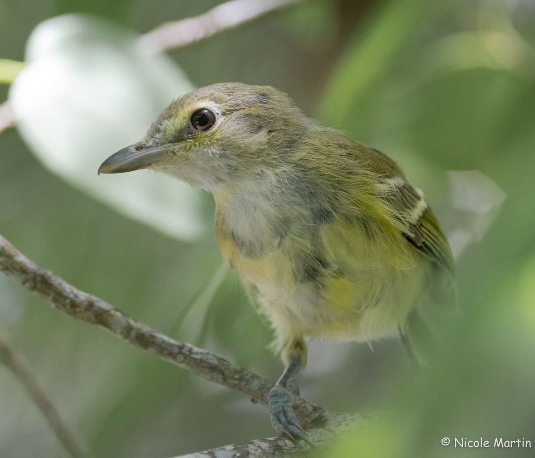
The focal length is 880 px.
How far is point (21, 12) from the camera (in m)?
0.25
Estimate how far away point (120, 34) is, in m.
0.23
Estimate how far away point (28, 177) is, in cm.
25.3
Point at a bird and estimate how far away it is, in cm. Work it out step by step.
Location: (302, 221)
Edge pixels: (181, 96), (417, 358)
Size in pixels = sqrt((417 - 181)**2 + (358 - 96)**2) = 353 px
True size ~ 8.0 cm
Distance from the camera = focal length * true size / size in pixels = 880 * 8.0 / 353 = 19.9 cm
